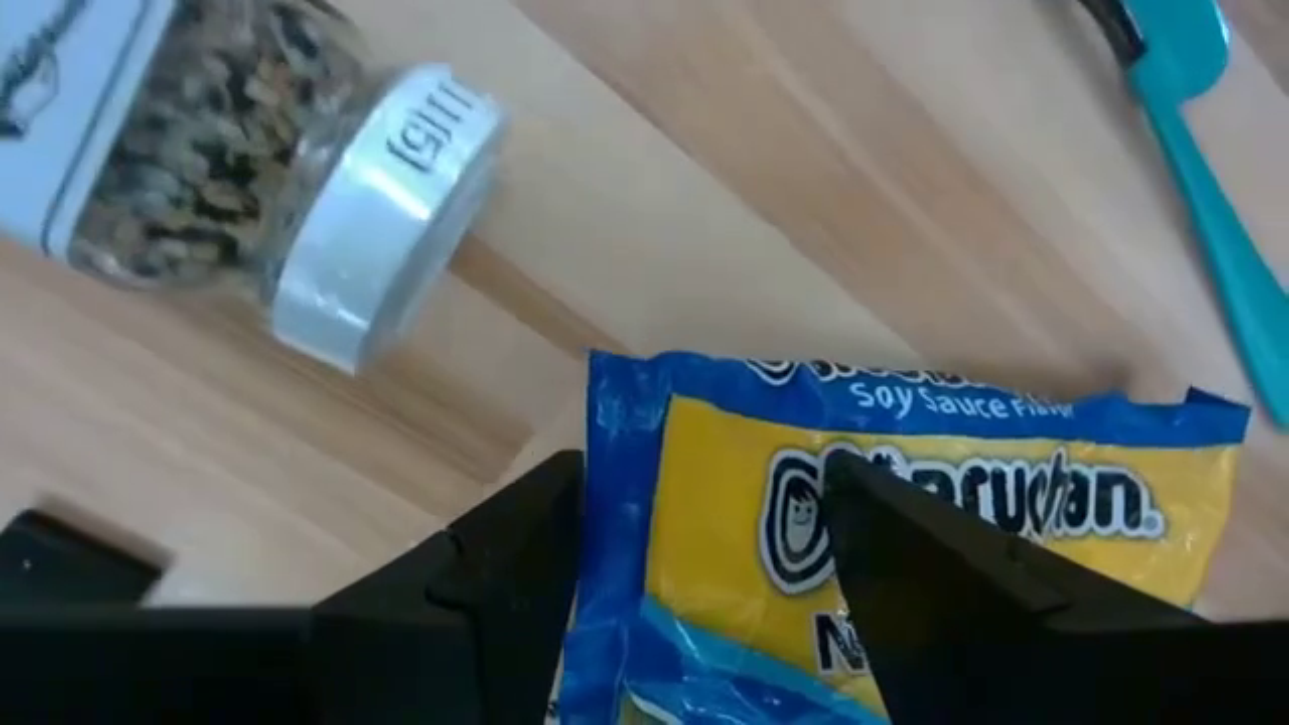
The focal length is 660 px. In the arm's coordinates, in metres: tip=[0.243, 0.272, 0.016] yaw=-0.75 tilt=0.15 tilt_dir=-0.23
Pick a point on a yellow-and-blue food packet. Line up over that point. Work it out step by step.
Yellow-and-blue food packet: at (709, 641)
Where the gripper would land: (707, 477)
Error right in the picture ≈ -0.001 m
Error up in the picture ≈ -0.022 m
Picture right, in the arm's axes = (cos(yaw), sin(yaw)) = (cos(-0.75), sin(-0.75)) = (0.732, -0.682)
Picture up, in the arm's axes = (-sin(yaw), cos(yaw)) = (0.682, 0.732)
Move = error right · picture right + error up · picture up = -0.001 · (0.732, -0.682) + (-0.022) · (0.682, 0.732) = (-0.016, -0.015) m
Target = tip + move = (0.243, 0.272) + (-0.016, -0.015) = (0.227, 0.257) m
Distance to move = √((-0.016)² + (-0.015)²) = 0.022 m
Lined up before the move (within 0.02 m)? 0.022 ≥ 0.02, so no
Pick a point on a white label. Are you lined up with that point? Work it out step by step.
White label: at (65, 37)
Where the gripper would land: (707, 477)
Error right in the picture ≈ -0.072 m
Error up in the picture ≈ 0.061 m
Picture right, in the arm's axes = (cos(yaw), sin(yaw)) = (cos(-0.75), sin(-0.75)) = (0.732, -0.682)
Picture up, in the arm's axes = (-sin(yaw), cos(yaw)) = (0.682, 0.732)
Move = error right · picture right + error up · picture up = -0.072 · (0.732, -0.682) + 0.061 · (0.682, 0.732) = (-0.011, 0.094) m
Target = tip + move = (0.243, 0.272) + (-0.011, 0.094) = (0.232, 0.366) m
Distance to move = √((-0.011)² + 0.094²) = 0.095 m
Lined up (within 0.02 m)? 0.095 ≥ 0.02, so no
